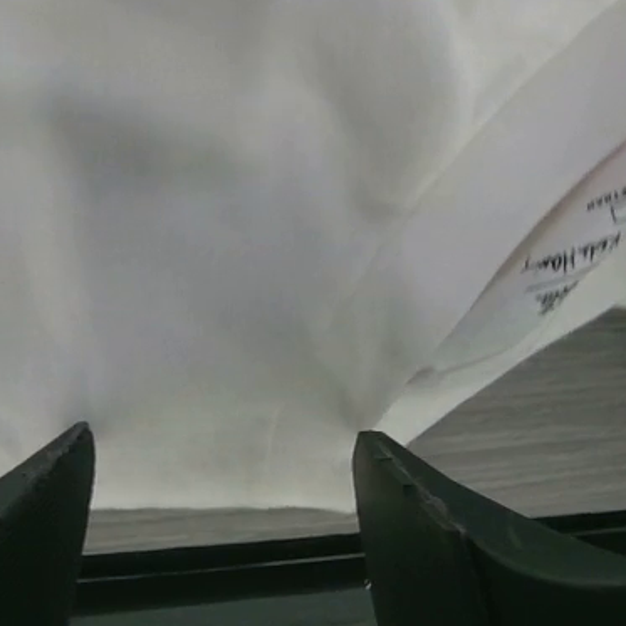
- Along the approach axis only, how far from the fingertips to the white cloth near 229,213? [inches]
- 1.5 inches forward.
